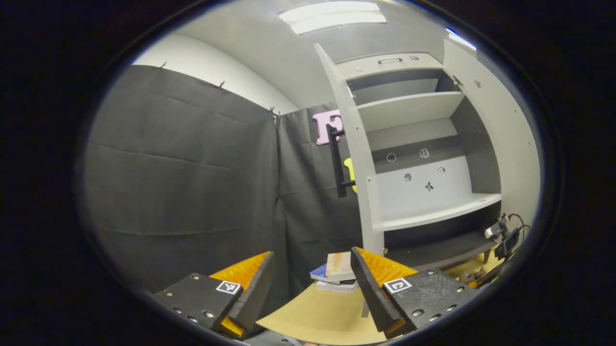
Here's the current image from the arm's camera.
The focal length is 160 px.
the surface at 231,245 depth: 865mm
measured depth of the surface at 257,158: 1287mm
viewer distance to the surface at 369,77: 535mm
